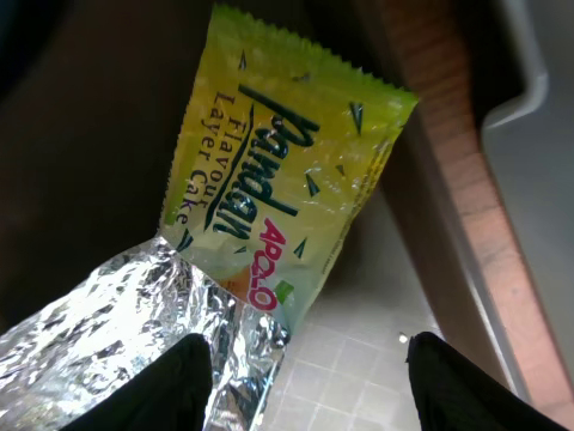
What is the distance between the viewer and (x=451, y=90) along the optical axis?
4.69 inches

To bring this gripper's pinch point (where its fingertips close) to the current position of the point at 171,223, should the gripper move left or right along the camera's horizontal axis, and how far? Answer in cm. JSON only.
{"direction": "left", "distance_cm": 3.5}

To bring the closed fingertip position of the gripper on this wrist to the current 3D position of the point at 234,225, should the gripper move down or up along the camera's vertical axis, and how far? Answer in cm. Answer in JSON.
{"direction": "up", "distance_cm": 3.1}

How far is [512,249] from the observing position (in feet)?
0.414

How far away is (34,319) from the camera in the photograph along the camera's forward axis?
0.370ft

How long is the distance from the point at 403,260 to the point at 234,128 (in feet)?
0.223

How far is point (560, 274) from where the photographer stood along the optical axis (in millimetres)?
112

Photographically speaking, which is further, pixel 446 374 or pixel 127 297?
pixel 127 297

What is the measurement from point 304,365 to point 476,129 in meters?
0.095

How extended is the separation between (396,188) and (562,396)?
99 millimetres

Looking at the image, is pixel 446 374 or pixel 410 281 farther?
pixel 410 281

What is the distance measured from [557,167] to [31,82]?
14.9 cm

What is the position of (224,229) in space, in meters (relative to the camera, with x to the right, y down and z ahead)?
(-0.016, 0.004, 0.103)

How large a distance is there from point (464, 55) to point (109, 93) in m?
0.109

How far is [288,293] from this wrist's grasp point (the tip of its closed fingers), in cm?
1.6

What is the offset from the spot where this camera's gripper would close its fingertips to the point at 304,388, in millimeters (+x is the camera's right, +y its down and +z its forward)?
(2, 24, 34)

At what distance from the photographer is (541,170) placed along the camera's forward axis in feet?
0.332

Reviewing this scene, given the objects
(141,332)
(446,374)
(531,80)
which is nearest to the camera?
(446,374)

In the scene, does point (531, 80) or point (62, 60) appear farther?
point (62, 60)

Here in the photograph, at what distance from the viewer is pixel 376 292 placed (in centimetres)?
12.6

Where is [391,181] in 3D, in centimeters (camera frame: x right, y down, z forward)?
(3.3, -1.1, 12.0)

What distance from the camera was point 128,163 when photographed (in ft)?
0.395

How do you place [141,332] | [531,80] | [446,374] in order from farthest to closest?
[141,332]
[531,80]
[446,374]

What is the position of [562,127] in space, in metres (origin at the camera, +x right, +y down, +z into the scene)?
(0.066, -0.021, 0.088)

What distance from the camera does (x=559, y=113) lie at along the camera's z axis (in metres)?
0.088

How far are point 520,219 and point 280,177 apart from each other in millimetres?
80

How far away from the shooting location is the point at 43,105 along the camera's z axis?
4.66 inches
